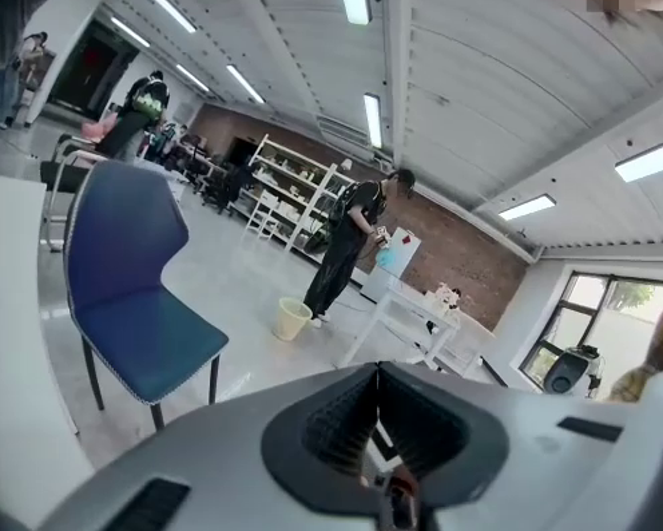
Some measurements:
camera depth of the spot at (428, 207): 376 cm.
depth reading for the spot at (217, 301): 152 cm.
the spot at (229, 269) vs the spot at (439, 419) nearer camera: The spot at (439, 419).
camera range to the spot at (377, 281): 366 cm.
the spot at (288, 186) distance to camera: 412 cm.
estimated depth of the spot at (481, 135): 176 cm.
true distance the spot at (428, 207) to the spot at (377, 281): 190 cm.
